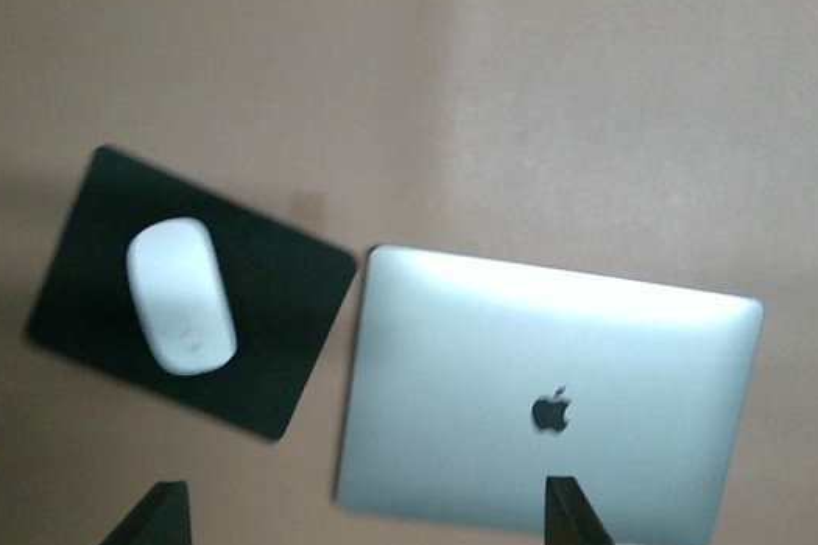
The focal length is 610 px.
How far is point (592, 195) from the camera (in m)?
0.449
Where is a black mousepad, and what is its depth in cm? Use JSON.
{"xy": [279, 335], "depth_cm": 45.4}
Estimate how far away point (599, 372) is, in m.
0.459
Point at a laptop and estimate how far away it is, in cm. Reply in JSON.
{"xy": [547, 390], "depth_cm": 46.0}
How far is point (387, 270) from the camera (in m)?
0.443
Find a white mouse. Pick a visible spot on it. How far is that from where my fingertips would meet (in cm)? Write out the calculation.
Where the fingertips would meet: pixel (370, 491), depth ≈ 16.4 cm
White mouse: pixel (181, 295), depth ≈ 42.6 cm
Forward = object depth - fingertip depth = 42.6 - 16.4 = 26.2 cm
Right of the fingertips ≈ -15.0 cm
Down from the fingertips ≈ -4.0 cm
Distance = √(forward² + right² + down²) = √(26.2² + (-15.0)² + (-4.0)²) = 30.5 cm
